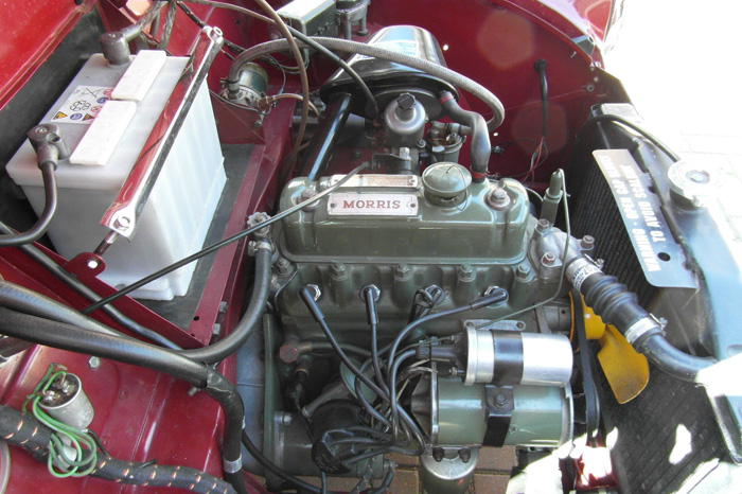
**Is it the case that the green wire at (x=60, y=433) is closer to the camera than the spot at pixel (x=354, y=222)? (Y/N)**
Y.

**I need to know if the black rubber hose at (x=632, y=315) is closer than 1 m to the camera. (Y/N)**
Y.

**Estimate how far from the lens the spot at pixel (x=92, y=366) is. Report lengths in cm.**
76.6 cm.

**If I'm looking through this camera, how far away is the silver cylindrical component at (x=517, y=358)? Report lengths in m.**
0.855 m.

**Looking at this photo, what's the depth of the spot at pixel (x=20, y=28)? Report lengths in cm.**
78.7 cm.

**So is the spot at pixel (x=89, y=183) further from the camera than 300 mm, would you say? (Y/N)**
Y.

